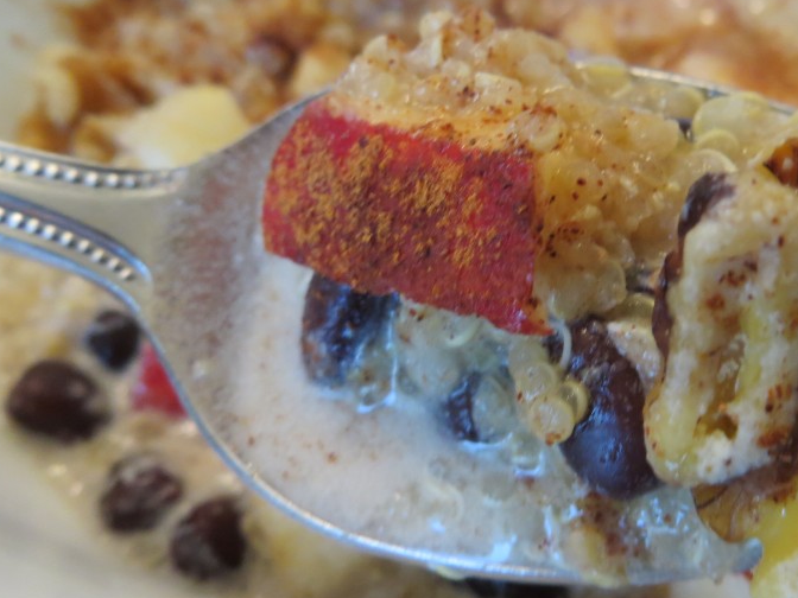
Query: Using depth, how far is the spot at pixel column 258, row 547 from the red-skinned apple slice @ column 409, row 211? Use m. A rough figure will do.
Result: 0.04 m
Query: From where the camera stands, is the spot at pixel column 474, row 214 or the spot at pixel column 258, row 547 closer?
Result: the spot at pixel column 474, row 214
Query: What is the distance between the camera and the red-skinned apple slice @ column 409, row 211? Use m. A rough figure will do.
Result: 0.09 m
